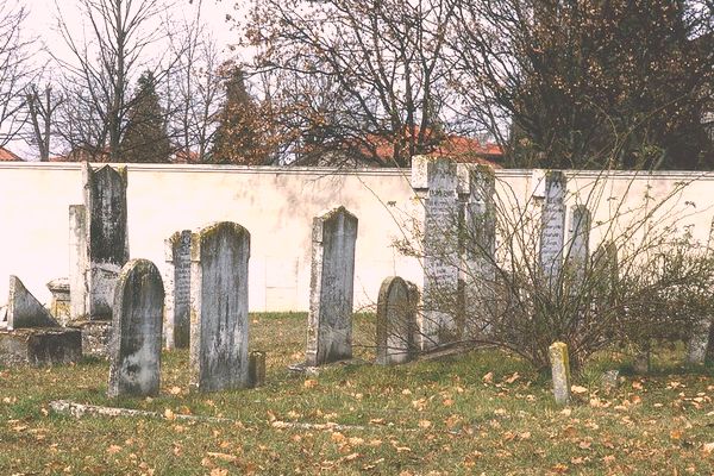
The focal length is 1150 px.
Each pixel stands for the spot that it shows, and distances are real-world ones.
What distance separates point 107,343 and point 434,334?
4371 millimetres

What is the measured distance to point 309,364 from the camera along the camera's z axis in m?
12.7

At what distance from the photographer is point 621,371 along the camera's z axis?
12.3 meters

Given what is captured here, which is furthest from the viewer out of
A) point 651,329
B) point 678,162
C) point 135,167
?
point 678,162

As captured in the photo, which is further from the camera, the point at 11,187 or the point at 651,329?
the point at 11,187

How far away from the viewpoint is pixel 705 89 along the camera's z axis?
24.0 m

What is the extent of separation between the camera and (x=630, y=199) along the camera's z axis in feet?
69.7

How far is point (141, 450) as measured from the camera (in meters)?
8.17

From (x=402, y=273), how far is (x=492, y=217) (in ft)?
27.2

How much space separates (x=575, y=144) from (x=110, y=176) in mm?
12710

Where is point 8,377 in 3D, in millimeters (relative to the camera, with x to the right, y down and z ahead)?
(-3806, 1529, 12531)

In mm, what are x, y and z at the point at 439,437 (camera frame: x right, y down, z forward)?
(617, 1486, 8547)

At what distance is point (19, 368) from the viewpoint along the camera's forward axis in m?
13.5

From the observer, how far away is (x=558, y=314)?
1152cm

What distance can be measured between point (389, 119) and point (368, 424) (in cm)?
1800

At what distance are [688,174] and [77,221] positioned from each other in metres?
11.0

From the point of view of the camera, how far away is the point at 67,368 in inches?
538

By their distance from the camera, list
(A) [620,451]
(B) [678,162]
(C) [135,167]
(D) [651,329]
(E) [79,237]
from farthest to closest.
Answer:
(B) [678,162] > (C) [135,167] > (E) [79,237] > (D) [651,329] > (A) [620,451]

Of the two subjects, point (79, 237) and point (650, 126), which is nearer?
point (79, 237)

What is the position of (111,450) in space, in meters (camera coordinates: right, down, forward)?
(-1.74, 1.51, 8.13)

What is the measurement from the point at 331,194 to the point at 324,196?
0.51ft

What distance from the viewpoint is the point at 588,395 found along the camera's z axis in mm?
10766

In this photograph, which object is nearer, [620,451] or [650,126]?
[620,451]
